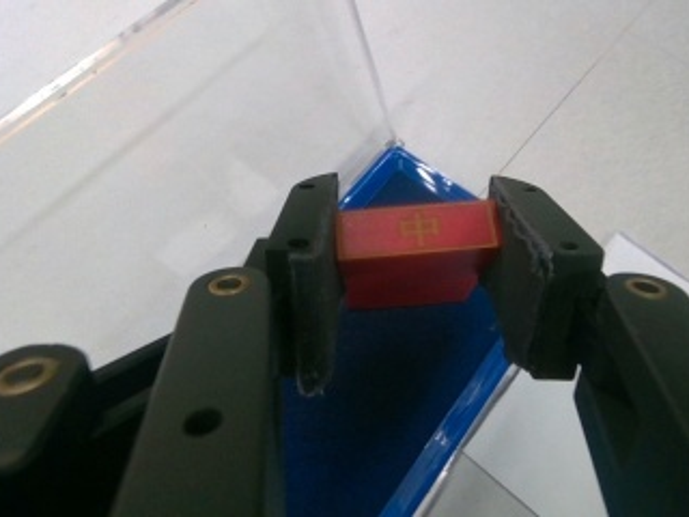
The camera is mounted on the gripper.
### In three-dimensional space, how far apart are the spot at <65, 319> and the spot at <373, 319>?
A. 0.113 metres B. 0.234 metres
A

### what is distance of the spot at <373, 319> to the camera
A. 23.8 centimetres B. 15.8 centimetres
B

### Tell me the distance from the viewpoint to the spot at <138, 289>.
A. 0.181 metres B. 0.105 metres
A

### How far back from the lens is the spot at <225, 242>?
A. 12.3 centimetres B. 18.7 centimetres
B

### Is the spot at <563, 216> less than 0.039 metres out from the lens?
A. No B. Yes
A

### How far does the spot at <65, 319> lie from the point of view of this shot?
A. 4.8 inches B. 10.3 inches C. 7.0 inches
C

